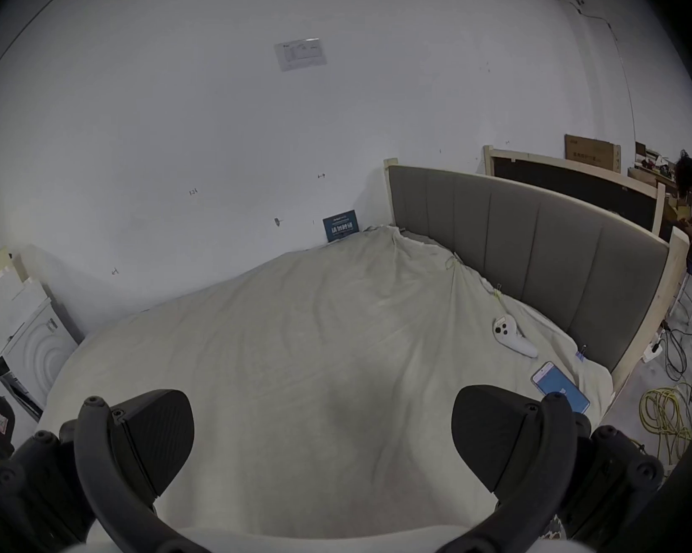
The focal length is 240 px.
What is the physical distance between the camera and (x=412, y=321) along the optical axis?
0.598 metres

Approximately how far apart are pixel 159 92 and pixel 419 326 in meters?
1.409

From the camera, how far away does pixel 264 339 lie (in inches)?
25.70

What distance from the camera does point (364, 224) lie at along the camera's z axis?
4.187 feet

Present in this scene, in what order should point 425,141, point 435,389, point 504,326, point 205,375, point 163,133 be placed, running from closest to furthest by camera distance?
point 435,389, point 504,326, point 205,375, point 163,133, point 425,141

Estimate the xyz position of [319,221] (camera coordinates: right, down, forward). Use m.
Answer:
(-0.131, -0.281, 1.189)

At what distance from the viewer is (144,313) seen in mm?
941

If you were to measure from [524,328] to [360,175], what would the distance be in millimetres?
1001

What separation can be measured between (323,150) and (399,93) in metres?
0.542

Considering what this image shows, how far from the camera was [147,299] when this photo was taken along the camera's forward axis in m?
1.021

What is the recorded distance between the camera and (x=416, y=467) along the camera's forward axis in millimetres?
314

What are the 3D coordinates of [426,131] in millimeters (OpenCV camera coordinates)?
(475, -817, 1145)

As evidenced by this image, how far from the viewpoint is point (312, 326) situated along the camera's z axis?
0.667m

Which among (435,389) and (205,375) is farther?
(205,375)

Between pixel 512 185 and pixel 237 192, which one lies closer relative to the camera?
pixel 512 185

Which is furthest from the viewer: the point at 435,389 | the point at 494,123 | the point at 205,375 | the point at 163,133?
the point at 494,123

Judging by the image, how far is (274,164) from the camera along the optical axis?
39.15 inches

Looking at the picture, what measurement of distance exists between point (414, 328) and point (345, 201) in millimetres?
814

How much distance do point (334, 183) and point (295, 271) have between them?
494 millimetres

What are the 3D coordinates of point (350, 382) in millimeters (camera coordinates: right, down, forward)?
(12, 234, 493)

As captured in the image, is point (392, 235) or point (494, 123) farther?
point (494, 123)

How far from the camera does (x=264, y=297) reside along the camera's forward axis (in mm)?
859

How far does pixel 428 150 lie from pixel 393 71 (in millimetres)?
494
